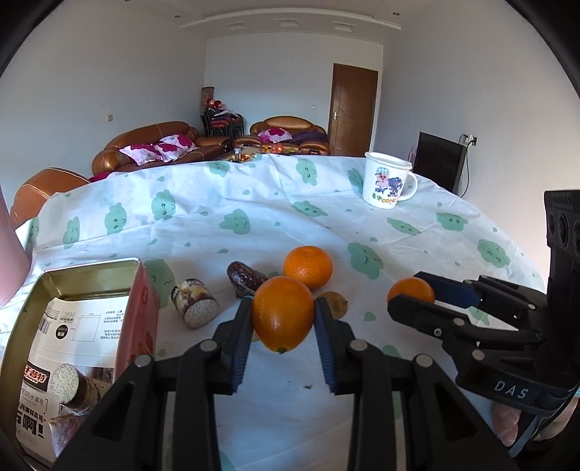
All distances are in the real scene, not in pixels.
From the spot at pixel (144, 199) to the spot at pixel (442, 354) it is 458 millimetres.
In the depth comparison of the spot at pixel (193, 169) and the spot at pixel (228, 110), the closer one is the spot at pixel (193, 169).
The straight-line distance between the spot at pixel (289, 61) and the spot at pixel (459, 323) is 4694 millimetres.
Along the camera's viewing axis, the spot at pixel (144, 199) is 320 millimetres out.
The estimated depth of the spot at pixel (459, 323) from the camera is 84 millimetres.
